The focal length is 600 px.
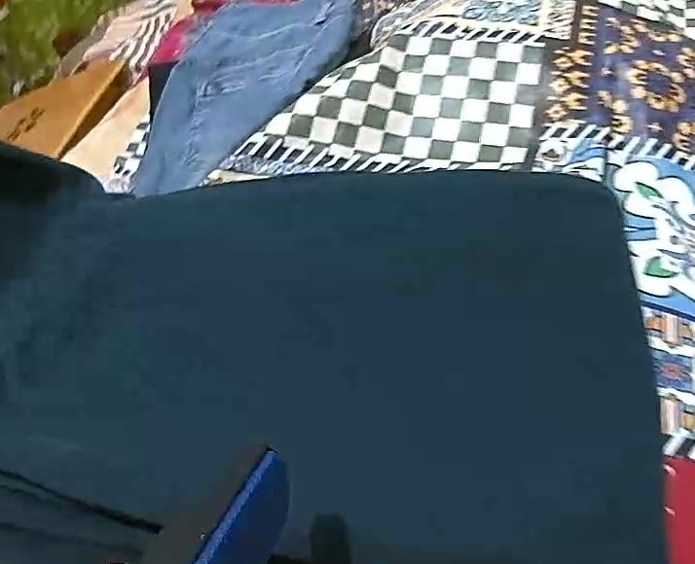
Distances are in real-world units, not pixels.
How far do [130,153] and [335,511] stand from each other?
21.01 inches

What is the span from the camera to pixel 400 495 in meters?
0.164

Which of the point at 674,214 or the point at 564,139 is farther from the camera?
the point at 564,139

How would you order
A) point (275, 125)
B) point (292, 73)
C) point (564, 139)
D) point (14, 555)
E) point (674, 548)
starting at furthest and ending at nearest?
point (292, 73), point (275, 125), point (564, 139), point (14, 555), point (674, 548)

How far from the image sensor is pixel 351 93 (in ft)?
1.192

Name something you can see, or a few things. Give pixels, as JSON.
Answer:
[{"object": "pants", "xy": [357, 356]}]

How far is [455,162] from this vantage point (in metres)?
0.342

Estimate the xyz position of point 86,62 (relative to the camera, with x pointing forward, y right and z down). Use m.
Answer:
(0.976, -0.496, -0.390)

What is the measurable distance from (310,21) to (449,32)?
225 millimetres

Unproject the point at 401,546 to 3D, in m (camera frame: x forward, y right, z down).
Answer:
(0.153, 0.012, 0.072)

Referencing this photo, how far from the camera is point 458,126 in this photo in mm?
353

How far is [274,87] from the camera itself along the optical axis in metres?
0.482

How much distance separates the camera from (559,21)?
14.11 inches

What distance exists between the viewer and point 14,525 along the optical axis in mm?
187

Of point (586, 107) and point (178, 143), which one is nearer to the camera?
point (586, 107)

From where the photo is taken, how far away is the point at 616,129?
327mm

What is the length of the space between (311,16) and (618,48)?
0.323m

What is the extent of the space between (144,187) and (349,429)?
0.377 metres
